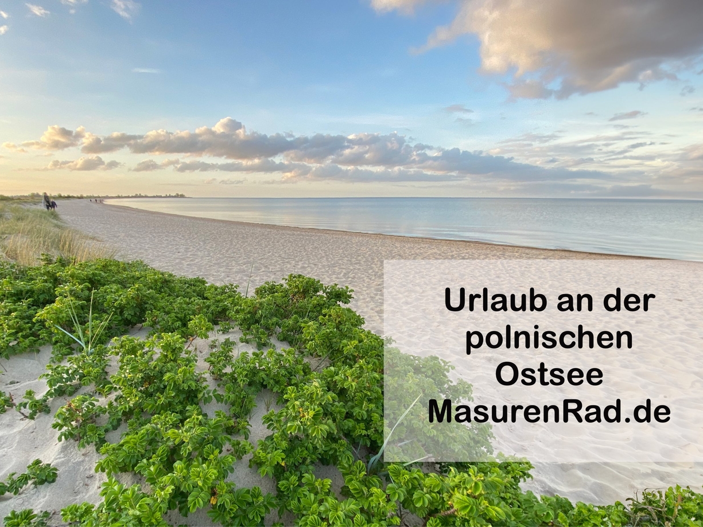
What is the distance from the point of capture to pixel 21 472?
8.71 ft

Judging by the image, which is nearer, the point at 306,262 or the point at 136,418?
the point at 136,418

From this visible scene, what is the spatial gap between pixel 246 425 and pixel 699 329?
9.80 metres

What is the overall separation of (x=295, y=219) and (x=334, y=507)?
41790mm

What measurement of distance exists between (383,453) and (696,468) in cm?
395

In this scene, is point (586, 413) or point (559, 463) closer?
point (559, 463)

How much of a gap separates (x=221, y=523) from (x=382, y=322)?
579 cm

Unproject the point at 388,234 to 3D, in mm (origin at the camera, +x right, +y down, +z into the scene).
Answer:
(3044, -2358, 28752)

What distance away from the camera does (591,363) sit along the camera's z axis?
629cm

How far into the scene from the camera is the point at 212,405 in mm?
3369

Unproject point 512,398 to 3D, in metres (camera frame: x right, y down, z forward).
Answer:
(2.39, 1.99, 5.22)

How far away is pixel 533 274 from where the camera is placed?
12.5m

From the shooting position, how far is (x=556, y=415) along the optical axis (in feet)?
16.2

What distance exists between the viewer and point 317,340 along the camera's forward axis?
3.73 meters

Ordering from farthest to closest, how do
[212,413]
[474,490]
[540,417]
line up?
[540,417]
[212,413]
[474,490]

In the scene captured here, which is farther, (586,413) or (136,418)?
(586,413)

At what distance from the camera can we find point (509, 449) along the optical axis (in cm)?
418

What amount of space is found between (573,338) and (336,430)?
22.5 ft

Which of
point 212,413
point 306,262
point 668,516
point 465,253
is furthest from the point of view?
point 465,253

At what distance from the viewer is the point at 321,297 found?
5312 mm

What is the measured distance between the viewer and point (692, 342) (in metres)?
7.01

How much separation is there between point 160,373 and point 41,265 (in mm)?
5304

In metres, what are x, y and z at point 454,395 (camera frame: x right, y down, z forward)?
(0.96, 1.23, 3.29)
